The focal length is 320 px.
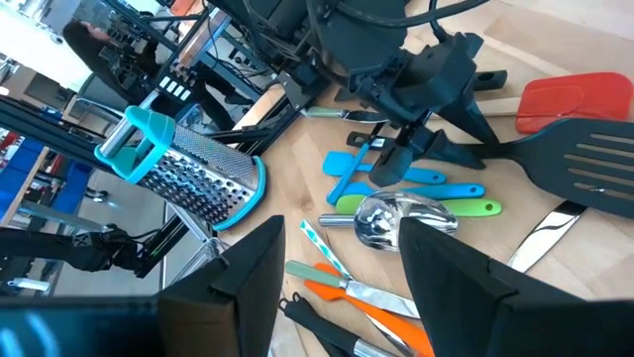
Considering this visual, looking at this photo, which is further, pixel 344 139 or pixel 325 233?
pixel 344 139

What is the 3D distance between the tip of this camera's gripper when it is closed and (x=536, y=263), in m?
0.25

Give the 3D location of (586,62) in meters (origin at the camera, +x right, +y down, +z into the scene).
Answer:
(0.270, -0.113, 0.317)

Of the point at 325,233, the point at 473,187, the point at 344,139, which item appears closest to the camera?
the point at 473,187

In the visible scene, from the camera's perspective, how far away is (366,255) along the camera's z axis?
393mm

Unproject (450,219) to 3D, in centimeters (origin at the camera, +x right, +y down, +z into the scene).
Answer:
(13.2, 4.2, 31.5)

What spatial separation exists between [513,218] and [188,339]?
0.33m

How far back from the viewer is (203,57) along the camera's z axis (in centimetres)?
175.2

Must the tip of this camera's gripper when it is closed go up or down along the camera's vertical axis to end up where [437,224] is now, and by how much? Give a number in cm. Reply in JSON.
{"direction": "down", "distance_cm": 2.9}

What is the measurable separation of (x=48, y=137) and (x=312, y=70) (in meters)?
0.46

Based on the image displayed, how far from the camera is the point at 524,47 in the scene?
37.1cm

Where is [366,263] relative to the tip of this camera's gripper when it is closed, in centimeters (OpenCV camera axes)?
(5.0, 8.6, 27.9)

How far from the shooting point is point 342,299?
0.39 metres

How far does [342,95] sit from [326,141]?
8.9 centimetres

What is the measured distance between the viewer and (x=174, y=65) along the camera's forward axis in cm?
183.2

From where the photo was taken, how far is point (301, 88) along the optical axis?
62.7 cm

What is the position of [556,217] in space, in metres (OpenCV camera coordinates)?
(0.209, 0.036, 0.277)

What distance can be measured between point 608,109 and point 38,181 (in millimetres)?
4717

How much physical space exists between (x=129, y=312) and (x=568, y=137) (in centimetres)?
34.8

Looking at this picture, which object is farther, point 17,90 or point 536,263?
point 17,90

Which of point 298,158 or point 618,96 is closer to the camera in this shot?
point 618,96

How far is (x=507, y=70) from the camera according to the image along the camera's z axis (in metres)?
0.37

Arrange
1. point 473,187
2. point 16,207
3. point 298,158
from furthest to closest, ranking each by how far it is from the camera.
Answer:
point 16,207 > point 298,158 > point 473,187

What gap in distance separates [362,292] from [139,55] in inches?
76.37

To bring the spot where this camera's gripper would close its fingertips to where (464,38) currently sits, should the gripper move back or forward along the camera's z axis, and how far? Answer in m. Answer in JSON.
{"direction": "forward", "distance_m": 0.155}

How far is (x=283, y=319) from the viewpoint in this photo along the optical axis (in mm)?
434

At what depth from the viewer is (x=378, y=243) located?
359 mm
